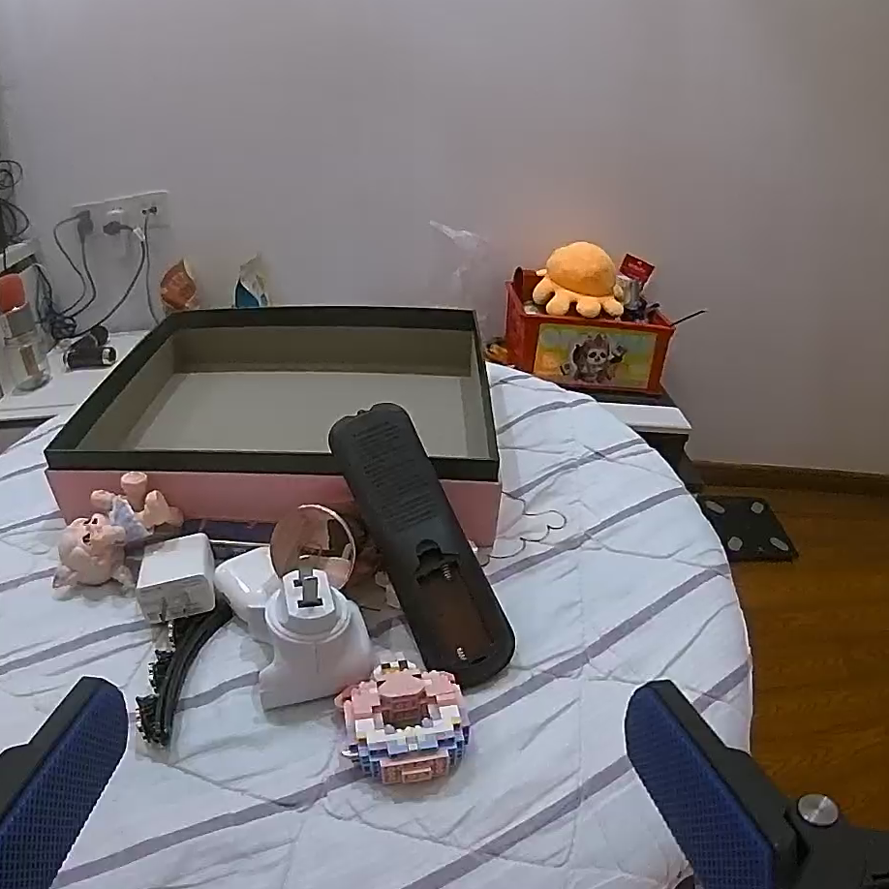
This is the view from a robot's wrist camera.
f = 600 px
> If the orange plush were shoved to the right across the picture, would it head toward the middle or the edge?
The edge
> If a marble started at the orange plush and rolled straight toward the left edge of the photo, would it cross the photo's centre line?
Yes
